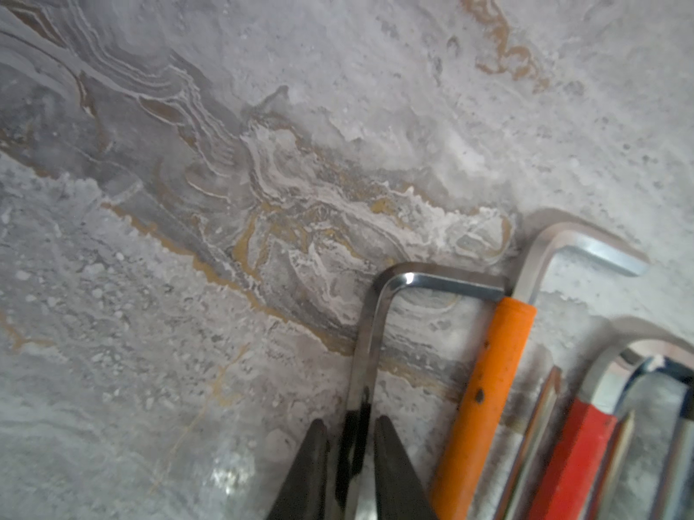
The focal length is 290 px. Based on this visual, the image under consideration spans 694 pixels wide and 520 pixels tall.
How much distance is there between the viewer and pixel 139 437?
95 mm

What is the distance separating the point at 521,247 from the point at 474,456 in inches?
2.66

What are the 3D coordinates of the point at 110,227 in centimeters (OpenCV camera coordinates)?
(-8.0, -1.0, 10.0)

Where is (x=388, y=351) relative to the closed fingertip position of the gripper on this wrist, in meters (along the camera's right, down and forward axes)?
(0.014, -0.024, 0.007)

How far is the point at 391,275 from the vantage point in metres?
0.098

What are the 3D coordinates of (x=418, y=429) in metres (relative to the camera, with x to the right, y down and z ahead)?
(0.025, 0.055, 0.098)

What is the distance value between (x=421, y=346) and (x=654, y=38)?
0.462 ft

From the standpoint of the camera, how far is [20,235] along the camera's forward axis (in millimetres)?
98

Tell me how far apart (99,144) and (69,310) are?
5.3 centimetres

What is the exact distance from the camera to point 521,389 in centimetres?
10.1

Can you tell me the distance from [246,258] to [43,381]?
2.96 inches

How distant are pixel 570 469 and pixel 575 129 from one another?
11.1 centimetres

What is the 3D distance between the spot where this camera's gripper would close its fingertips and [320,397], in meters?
0.014

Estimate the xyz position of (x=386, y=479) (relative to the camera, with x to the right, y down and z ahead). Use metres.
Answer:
(0.009, 0.049, 0.068)

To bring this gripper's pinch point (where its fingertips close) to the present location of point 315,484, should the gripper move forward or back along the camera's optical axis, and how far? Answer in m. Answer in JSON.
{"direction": "back", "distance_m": 0.026}

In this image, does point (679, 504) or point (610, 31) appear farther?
point (610, 31)

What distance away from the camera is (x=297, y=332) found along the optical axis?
0.099 m

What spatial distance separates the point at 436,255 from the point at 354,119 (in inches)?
2.12

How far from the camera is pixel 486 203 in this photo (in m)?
0.105

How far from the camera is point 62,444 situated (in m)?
0.094

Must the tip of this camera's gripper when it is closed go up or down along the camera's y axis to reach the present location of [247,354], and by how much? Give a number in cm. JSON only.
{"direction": "up", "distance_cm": 2.4}

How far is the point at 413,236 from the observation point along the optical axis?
0.338 feet

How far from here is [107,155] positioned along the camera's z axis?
3.99 inches
